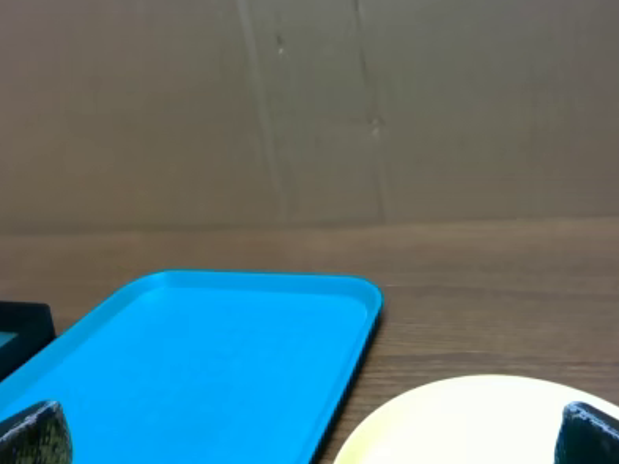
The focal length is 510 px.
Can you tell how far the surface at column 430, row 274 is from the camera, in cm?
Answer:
51.0 centimeters
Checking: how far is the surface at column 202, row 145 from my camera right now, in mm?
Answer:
703 millimeters
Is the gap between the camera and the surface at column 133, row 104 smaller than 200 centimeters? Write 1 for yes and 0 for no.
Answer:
1
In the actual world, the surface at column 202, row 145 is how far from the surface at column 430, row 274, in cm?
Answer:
36.8 centimeters
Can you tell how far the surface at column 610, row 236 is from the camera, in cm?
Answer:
51.2 centimeters
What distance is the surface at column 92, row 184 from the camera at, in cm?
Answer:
80.2 centimeters
